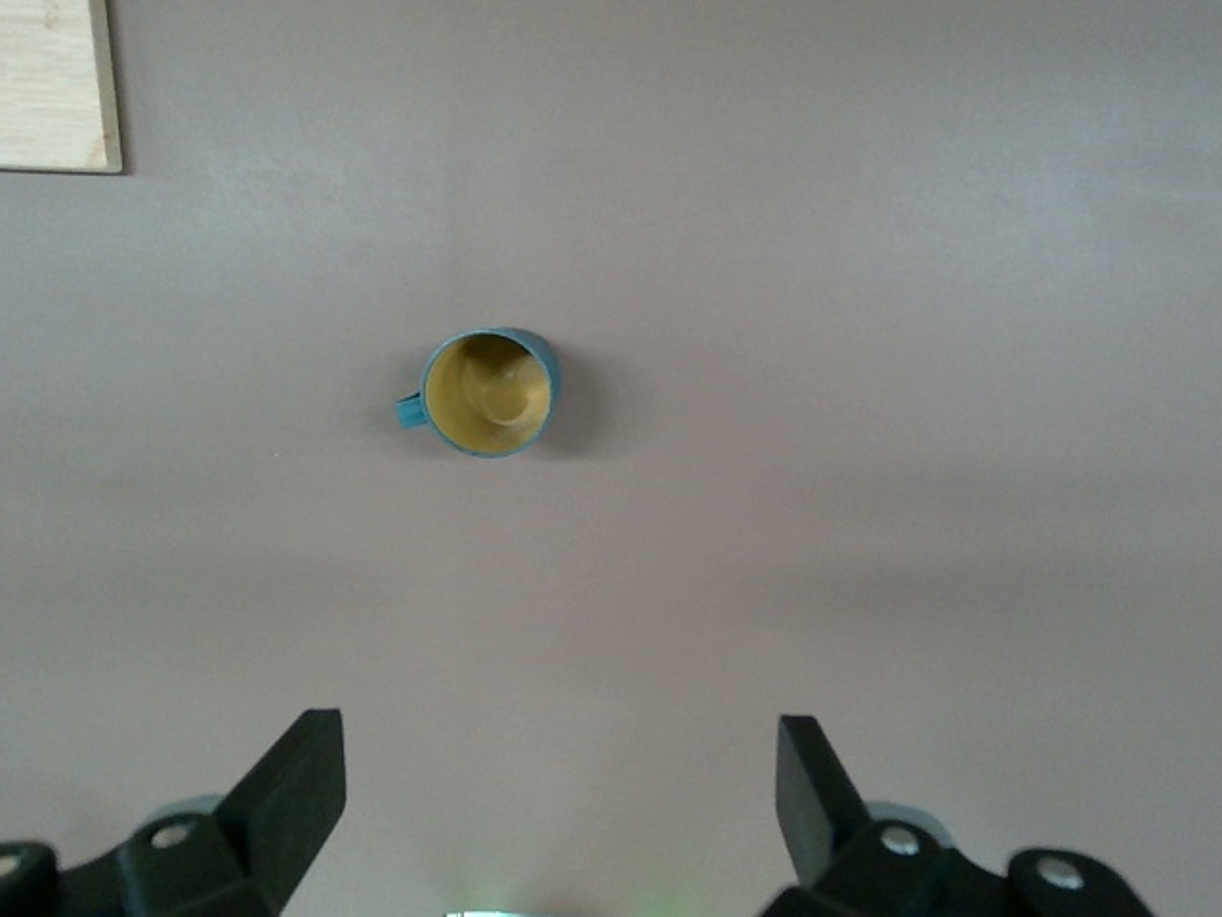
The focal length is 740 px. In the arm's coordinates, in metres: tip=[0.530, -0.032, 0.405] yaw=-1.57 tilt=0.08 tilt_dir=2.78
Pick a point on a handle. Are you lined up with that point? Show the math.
Handle: pixel (409, 409)
Spot straight below the gripper: (611, 438)
Error right in the picture ≈ -0.144 m
Error up in the picture ≈ 0.026 m
Picture right, in the arm's axes = (cos(yaw), sin(yaw)) = (cos(-1.57), sin(-1.57)) = (0.001, -1.000)
Picture up, in the arm's axes = (-sin(yaw), cos(yaw)) = (1.000, 0.001)
Move = error right × picture right + error up × picture up = -0.144 × (0.001, -1.000) + 0.026 × (1.000, 0.001) = (0.026, 0.144) m
Goal = tip + move = (0.530, -0.032) + (0.026, 0.144) = (0.556, 0.112) m
Length of the move = √(0.026² + 0.144²) = 0.146 m
Lined up (within 0.02 m)? 0.146 ≥ 0.02, so no
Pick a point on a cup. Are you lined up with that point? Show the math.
Cup: pixel (489, 383)
Spot straight below the gripper: (611, 438)
Error right in the picture ≈ -0.091 m
Error up in the picture ≈ 0.042 m
Picture right, in the arm's axes = (cos(yaw), sin(yaw)) = (cos(-1.57), sin(-1.57)) = (0.001, -1.000)
Picture up, in the arm's axes = (-sin(yaw), cos(yaw)) = (1.000, 0.001)
Move = error right × picture right + error up × picture up = -0.091 × (0.001, -1.000) + 0.042 × (1.000, 0.001) = (0.042, 0.091) m
Goal = tip + move = (0.530, -0.032) + (0.042, 0.091) = (0.572, 0.059) m
Length of the move = √(0.042² + 0.091²) = 0.100 m
Lined up (within 0.02 m)? 0.100 ≥ 0.02, so no
